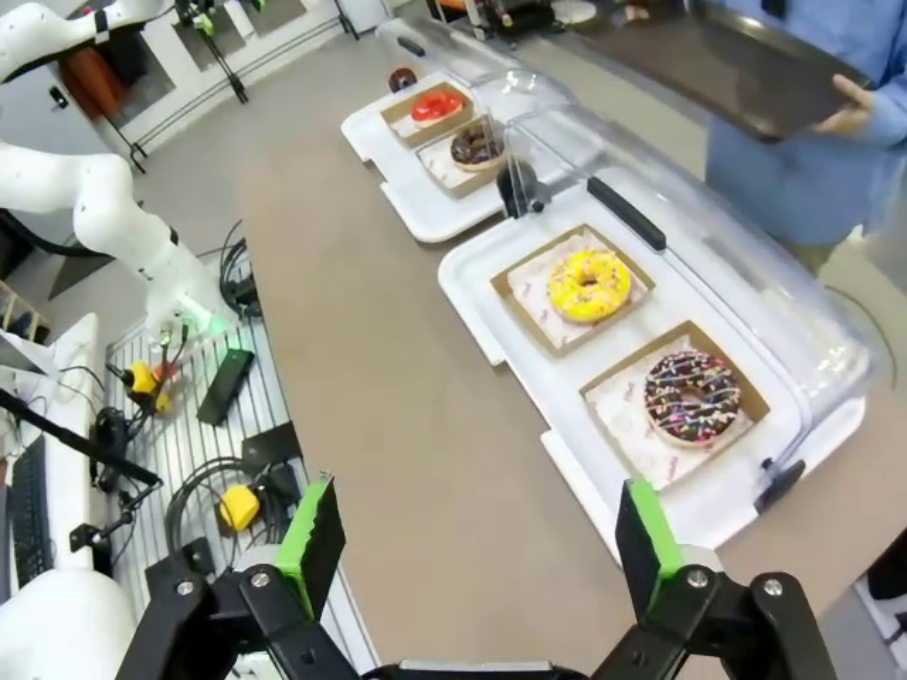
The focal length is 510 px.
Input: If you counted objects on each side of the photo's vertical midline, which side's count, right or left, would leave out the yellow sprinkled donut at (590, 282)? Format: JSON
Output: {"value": "left"}
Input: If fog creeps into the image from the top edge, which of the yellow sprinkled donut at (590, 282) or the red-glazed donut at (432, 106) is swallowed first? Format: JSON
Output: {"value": "the red-glazed donut"}
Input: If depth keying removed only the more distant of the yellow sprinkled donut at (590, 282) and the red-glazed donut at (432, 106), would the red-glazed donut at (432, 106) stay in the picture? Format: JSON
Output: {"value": "no"}
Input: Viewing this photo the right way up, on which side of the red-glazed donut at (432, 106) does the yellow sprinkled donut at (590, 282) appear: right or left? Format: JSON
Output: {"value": "right"}
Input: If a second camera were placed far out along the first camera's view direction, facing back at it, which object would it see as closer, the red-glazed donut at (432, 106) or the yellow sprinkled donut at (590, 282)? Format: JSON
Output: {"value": "the red-glazed donut"}
